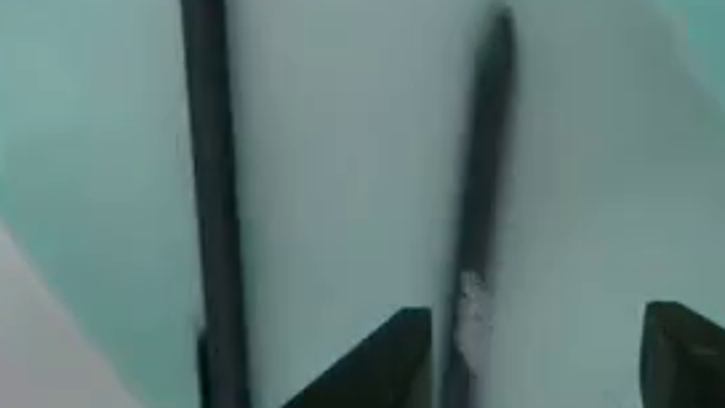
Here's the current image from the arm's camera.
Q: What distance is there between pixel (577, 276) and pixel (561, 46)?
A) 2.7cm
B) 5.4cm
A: B
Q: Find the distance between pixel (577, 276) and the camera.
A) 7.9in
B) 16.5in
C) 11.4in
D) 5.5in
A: A
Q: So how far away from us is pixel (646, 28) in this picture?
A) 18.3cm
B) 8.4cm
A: A
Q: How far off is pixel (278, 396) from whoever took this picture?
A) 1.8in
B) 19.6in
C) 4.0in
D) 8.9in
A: D
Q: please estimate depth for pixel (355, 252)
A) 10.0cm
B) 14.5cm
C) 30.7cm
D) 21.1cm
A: D
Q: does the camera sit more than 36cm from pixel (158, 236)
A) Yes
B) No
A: B
